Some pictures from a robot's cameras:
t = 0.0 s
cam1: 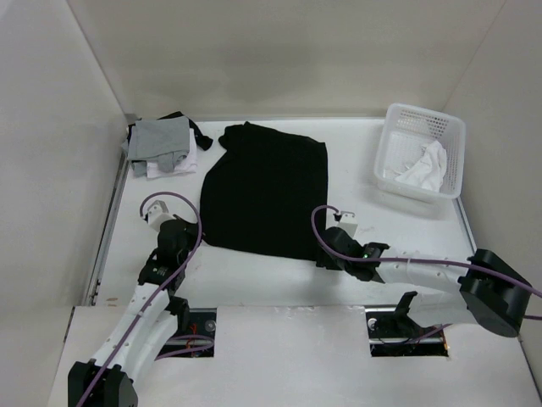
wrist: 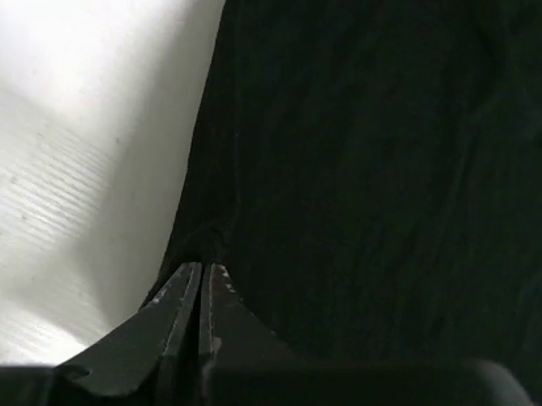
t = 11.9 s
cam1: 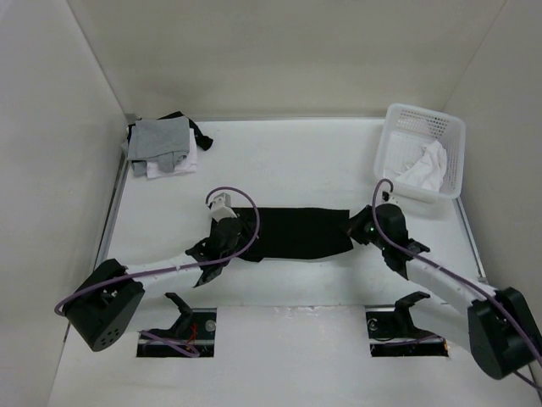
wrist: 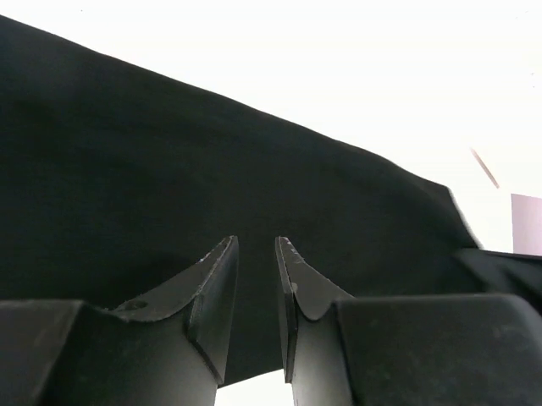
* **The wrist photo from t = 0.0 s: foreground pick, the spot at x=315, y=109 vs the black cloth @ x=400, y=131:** The spot at x=315, y=109.
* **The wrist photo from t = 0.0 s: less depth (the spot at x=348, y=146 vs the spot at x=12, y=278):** The spot at x=12, y=278.
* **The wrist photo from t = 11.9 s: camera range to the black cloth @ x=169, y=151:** 0.18 meters.
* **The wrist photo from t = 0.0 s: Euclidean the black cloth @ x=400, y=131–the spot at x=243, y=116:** 0.12 meters.
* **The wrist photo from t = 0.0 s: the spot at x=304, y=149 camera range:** 0.28 meters.
